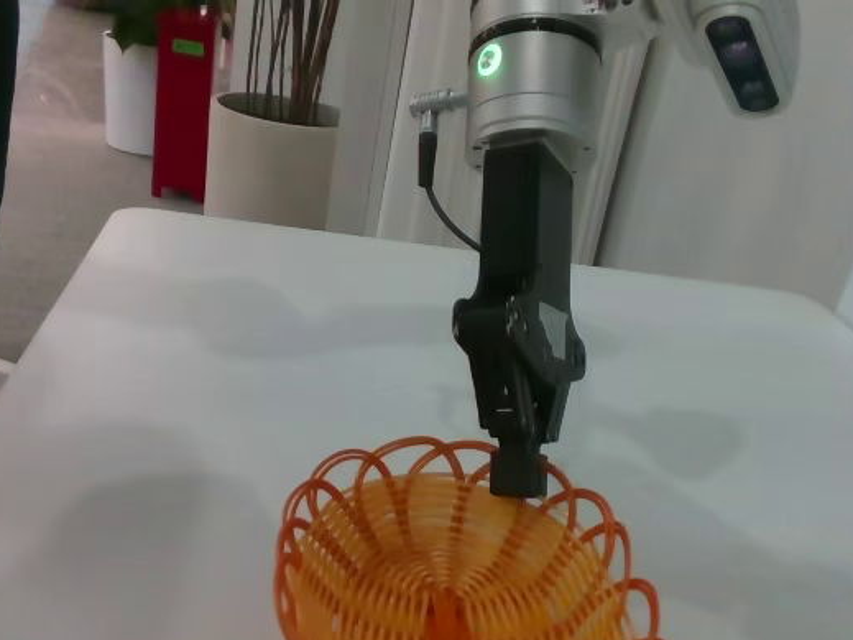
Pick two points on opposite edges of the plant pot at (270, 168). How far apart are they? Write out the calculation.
True span: about 27.6 cm
Opposite edges: (210, 152), (330, 168)
Span in the image = sqrt((330 - 210)^2 + (168 - 152)^2) = 121 px
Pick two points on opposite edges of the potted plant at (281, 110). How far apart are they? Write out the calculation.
True span: about 27.9 cm
Opposite edges: (213, 106), (337, 115)
Span in the image = sqrt((337 - 213)^2 + (115 - 106)^2) = 124 px
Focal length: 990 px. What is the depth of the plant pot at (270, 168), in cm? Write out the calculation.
Depth = focal length * true span / span in the image = 990 * 27.6 / 121 = 225.8 cm
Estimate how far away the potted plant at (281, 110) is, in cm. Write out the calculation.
Depth = focal length * true span / span in the image = 990 * 27.9 / 124 = 222.8 cm
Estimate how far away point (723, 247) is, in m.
1.329
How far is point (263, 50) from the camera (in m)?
2.586
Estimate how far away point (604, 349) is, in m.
0.680
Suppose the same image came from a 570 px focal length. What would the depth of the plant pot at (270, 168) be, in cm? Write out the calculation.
Depth = focal length * true span / span in the image = 570 * 27.6 / 121 = 130.0 cm
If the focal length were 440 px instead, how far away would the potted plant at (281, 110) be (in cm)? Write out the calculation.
Depth = focal length * true span / span in the image = 440 * 27.9 / 124 = 99.0 cm
